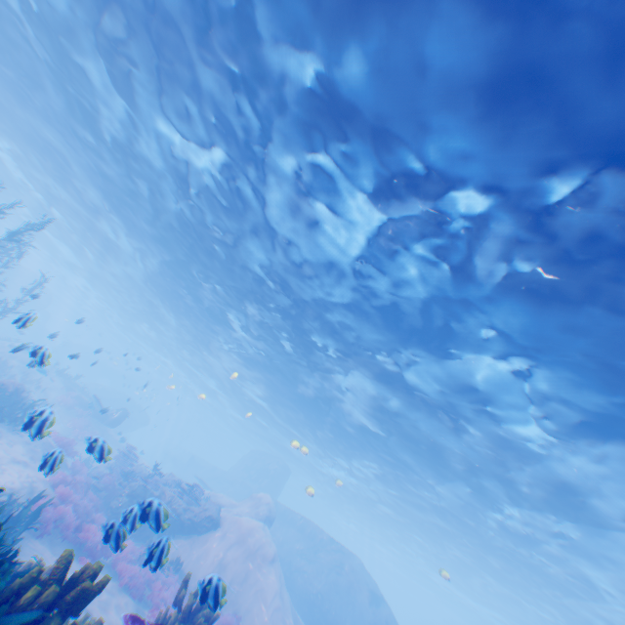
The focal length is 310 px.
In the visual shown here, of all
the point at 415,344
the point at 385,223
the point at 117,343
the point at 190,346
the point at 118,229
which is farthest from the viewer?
the point at 117,343

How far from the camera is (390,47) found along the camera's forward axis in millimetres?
7227

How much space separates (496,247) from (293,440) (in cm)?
1602

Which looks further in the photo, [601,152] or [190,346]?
[190,346]

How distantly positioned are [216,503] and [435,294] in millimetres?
16486

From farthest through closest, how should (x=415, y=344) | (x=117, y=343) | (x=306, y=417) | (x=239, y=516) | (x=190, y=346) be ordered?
1. (x=117, y=343)
2. (x=190, y=346)
3. (x=306, y=417)
4. (x=239, y=516)
5. (x=415, y=344)

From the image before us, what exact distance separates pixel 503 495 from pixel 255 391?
73.0 feet

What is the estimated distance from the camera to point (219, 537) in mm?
16109

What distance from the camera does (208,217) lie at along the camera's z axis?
15891 mm

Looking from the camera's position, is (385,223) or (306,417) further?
(306,417)

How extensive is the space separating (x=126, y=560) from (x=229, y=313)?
47.0 feet

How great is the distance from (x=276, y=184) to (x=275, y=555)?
61.0 ft

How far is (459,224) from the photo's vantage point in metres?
9.09

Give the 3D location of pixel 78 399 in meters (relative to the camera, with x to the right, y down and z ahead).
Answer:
(-19.78, 7.39, 26.42)

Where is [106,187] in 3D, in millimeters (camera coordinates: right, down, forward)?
(-13064, -7975, 19859)

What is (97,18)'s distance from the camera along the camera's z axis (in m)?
11.3

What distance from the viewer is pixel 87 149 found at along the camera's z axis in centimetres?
1806

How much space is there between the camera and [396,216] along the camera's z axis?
32.9ft

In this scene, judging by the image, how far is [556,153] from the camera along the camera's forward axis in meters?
6.88

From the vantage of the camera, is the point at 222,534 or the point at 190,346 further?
the point at 190,346

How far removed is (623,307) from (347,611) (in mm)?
24386

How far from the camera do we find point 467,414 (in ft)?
49.3

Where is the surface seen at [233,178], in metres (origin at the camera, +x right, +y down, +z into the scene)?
(-3.26, -5.57, 12.97)
